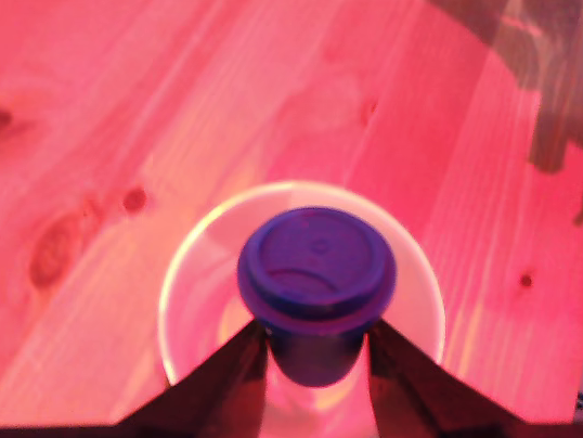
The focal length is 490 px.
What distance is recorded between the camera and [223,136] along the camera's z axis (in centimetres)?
24.7

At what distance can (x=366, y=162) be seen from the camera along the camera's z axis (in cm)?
24.8

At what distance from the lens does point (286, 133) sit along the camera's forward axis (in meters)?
0.250

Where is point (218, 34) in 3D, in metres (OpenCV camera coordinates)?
(-0.040, -0.102, 0.271)

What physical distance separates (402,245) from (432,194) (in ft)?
0.334

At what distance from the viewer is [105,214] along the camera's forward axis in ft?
0.740

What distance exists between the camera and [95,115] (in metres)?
0.245

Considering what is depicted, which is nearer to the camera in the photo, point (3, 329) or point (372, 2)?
point (3, 329)

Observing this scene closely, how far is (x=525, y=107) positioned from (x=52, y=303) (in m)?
0.255

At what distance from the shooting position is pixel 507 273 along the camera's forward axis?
232 millimetres

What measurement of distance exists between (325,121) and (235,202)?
0.400ft

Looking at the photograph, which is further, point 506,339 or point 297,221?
point 506,339

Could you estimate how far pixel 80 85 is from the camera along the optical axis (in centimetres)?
25.1

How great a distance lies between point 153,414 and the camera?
83 millimetres

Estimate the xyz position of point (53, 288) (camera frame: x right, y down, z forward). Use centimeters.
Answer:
(-10.1, 3.0, 21.1)

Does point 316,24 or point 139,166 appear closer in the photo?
point 139,166

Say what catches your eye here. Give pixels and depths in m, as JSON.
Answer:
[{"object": "dark blue coffee capsule", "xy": [314, 271], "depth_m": 0.096}]

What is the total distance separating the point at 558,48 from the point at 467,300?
170 millimetres
